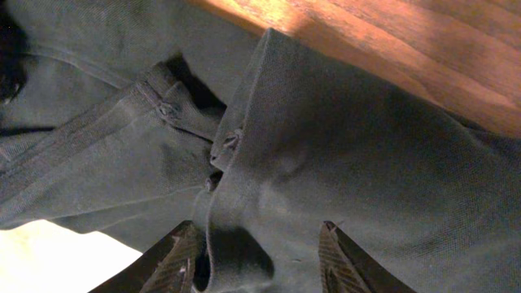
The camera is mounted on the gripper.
Measured in the wrist cam image, the collar at pixel (236, 163)'s vertical distance from the end effector's aim line is 0.2 centimeters up.
From the look of it, the collar at pixel (236, 163) is 14.5 centimeters from the camera.
To line up with the collar at pixel (236, 163), the gripper must shift left.
